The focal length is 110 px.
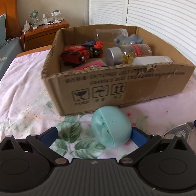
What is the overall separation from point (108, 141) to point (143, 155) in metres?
0.07

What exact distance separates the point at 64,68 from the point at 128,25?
63.7 cm

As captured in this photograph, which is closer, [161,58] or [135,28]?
[161,58]

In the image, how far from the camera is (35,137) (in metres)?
0.09

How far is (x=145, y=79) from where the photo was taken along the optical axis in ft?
0.46

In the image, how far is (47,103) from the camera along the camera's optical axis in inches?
6.93

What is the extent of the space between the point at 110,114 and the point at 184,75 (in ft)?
0.50

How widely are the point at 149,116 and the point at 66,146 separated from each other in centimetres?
13.4

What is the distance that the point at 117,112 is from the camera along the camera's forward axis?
5.62 inches

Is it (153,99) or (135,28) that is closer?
(153,99)

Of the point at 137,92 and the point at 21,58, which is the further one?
the point at 21,58

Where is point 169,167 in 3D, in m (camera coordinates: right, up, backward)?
(0.041, -0.038, -0.044)

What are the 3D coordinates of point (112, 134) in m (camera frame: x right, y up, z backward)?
(0.017, -0.042, -0.127)

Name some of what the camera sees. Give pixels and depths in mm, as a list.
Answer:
- nightstand (44, 34): 813 mm
- grey toy (128, 40): 236 mm
- white container (152, 60): 178 mm
- red toy vehicle (74, 55): 194 mm
- cardboard box (125, 84): 138 mm
- mint-green egg-shaped case (111, 126): 132 mm

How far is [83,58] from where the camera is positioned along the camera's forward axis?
0.663 ft

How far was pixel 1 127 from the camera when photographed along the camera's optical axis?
0.14m

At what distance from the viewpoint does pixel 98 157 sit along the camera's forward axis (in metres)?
0.13

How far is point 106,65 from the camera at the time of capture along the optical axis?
207 millimetres
